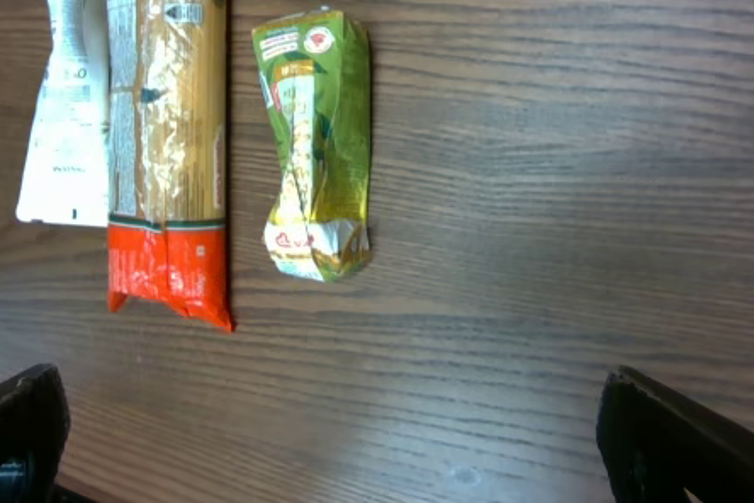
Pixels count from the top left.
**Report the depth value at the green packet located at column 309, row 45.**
It's 276 mm away.

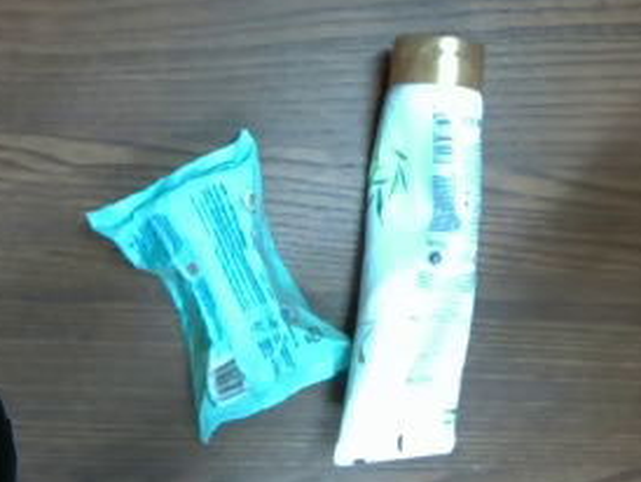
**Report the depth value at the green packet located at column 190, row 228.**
It's 351 mm away.

